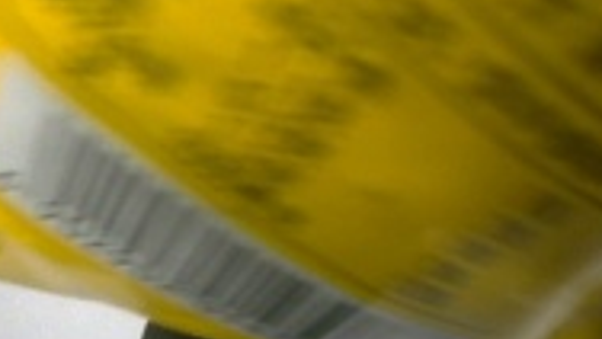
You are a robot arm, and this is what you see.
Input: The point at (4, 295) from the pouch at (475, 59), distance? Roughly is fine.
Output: About 0.15 m
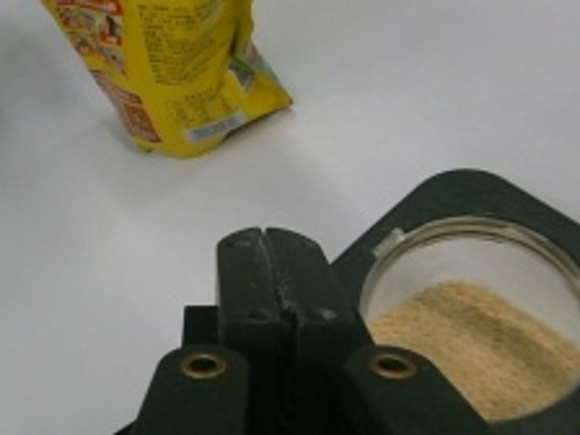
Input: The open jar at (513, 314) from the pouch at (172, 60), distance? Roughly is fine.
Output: About 0.17 m
